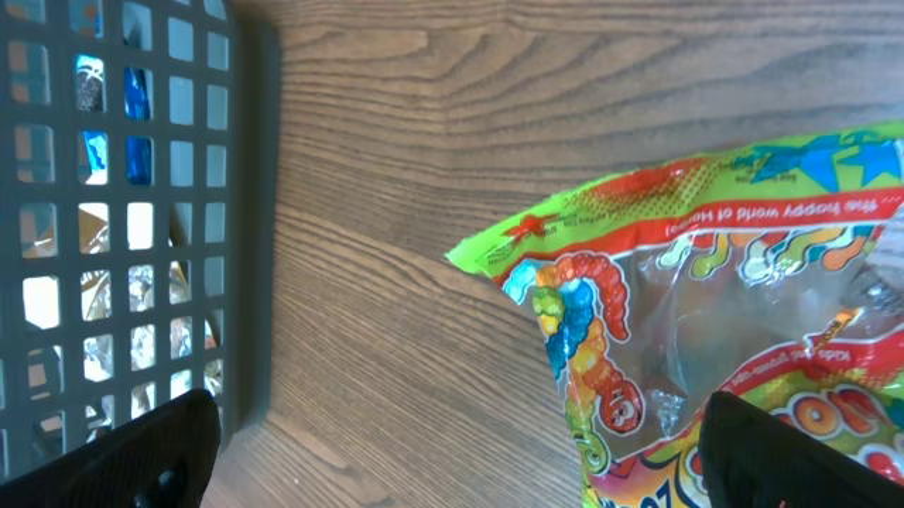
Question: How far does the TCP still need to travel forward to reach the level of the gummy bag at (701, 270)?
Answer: 48 millimeters more.

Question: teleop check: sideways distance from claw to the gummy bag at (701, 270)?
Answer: About 73 millimeters right.

